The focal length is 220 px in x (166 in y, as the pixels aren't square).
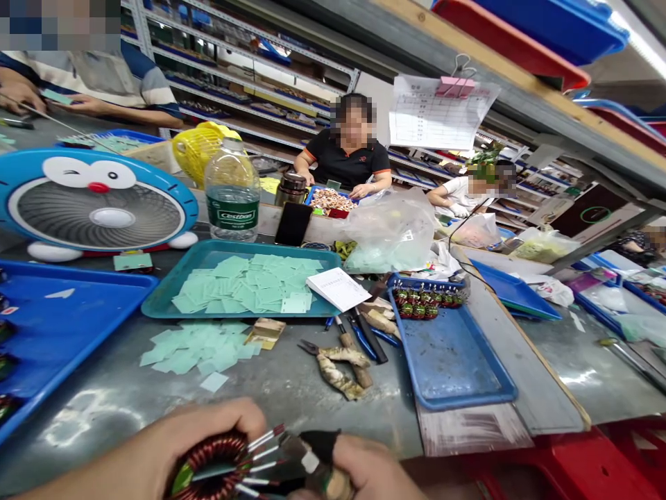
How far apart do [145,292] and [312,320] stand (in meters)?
0.298

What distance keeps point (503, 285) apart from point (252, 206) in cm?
91.9

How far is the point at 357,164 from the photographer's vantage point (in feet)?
3.894

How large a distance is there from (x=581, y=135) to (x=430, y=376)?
629mm

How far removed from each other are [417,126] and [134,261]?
55.7 cm

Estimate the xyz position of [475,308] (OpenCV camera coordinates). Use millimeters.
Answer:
(409, 224, 572)

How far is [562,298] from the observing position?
0.767m

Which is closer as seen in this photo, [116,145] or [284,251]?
[284,251]

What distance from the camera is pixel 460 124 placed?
0.272 metres

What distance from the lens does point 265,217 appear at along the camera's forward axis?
663mm

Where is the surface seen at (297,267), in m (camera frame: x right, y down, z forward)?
(-0.085, 0.060, 0.579)

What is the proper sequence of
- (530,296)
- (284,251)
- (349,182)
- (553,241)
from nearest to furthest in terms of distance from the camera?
1. (284,251)
2. (530,296)
3. (553,241)
4. (349,182)

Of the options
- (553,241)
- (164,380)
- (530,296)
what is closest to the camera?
(164,380)

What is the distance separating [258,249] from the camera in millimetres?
616

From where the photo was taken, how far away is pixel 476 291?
58.0 centimetres

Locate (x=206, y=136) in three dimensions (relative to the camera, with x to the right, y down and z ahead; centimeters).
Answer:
(-31.6, -38.7, 62.8)

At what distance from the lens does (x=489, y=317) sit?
0.521 meters

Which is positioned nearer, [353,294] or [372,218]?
[353,294]

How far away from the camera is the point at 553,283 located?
78.0 centimetres

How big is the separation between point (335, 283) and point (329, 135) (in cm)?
113.6

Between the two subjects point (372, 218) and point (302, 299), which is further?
point (372, 218)

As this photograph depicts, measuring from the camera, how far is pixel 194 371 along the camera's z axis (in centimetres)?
37.8

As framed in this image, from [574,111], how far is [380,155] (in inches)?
39.51
